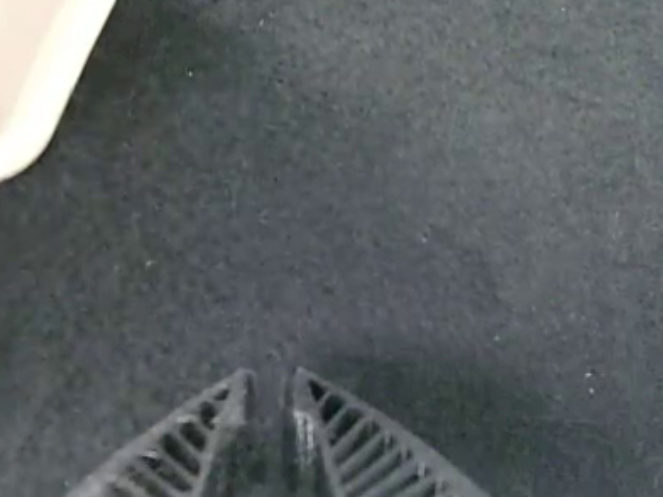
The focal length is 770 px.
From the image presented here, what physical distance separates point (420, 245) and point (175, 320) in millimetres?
48

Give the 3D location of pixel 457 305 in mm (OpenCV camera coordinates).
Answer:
(24, 11, 144)

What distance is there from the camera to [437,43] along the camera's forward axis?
16.0 cm

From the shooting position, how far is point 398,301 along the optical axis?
0.143 m

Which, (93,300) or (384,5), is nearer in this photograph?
(93,300)

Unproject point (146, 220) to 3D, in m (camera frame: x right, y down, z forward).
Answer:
(-0.035, -0.005, 0.145)

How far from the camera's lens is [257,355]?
13.8 centimetres

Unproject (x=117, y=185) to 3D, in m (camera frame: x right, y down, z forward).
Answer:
(-0.041, -0.012, 0.146)

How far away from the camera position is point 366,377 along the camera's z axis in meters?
0.139

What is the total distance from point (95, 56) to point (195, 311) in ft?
0.181

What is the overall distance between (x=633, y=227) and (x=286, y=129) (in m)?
0.070

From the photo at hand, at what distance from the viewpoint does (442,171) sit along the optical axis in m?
0.152

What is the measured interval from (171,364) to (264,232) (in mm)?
30

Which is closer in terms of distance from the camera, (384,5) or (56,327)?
(56,327)

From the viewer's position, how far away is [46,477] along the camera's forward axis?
0.425ft

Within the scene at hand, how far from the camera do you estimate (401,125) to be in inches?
6.06

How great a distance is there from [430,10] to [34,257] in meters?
0.093

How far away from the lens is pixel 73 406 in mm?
133

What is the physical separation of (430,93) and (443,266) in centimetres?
3.6

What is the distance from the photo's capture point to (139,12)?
0.516 ft
